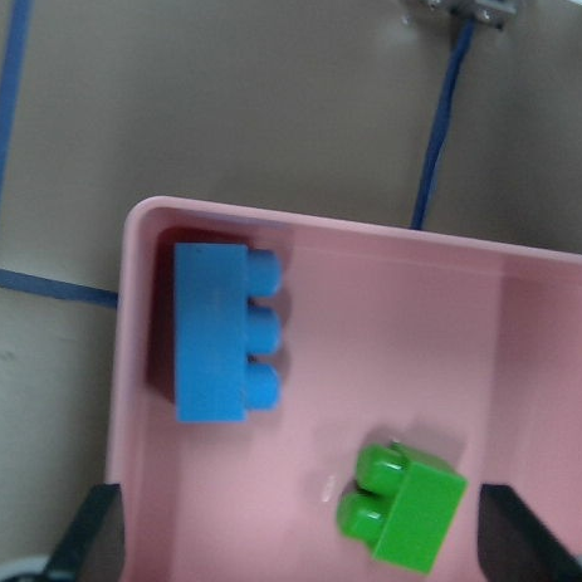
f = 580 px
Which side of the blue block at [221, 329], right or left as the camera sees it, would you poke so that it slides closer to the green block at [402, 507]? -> left
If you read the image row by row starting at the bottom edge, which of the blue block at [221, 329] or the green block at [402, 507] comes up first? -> the green block
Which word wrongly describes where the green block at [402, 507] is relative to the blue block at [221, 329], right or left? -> left
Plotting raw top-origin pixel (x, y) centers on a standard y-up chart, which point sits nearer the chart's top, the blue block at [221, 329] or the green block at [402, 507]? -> the green block
